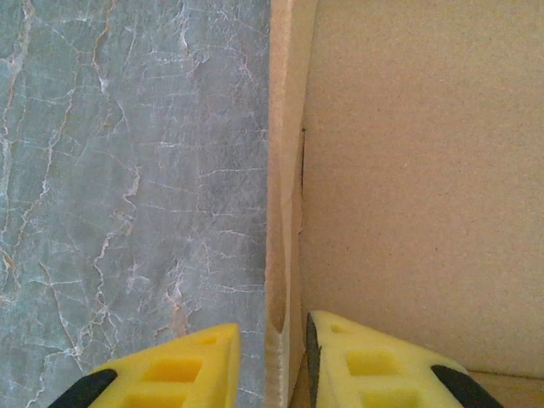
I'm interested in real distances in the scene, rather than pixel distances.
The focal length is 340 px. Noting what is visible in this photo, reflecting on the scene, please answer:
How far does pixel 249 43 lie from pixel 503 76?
9.0cm

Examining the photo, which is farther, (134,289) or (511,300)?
(134,289)

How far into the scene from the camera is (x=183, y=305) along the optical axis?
0.476 feet

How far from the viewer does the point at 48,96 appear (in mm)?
141

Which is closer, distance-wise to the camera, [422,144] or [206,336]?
[206,336]

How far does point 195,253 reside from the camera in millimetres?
141

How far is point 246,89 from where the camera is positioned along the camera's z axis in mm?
128

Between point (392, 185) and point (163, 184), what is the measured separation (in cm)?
9.1

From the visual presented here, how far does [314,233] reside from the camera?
0.430 ft

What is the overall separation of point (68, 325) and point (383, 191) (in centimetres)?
15.4

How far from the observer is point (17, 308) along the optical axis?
0.159m

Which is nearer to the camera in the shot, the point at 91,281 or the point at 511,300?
the point at 511,300

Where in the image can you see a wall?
(284, 170)

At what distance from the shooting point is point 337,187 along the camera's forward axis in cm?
12.7

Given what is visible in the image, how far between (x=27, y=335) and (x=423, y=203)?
0.621 feet

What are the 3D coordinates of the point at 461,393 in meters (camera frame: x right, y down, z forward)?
(0.031, 0.031, 0.054)

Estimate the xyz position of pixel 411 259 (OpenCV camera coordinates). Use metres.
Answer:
(0.055, 0.021, 0.127)

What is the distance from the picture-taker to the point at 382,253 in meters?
0.128
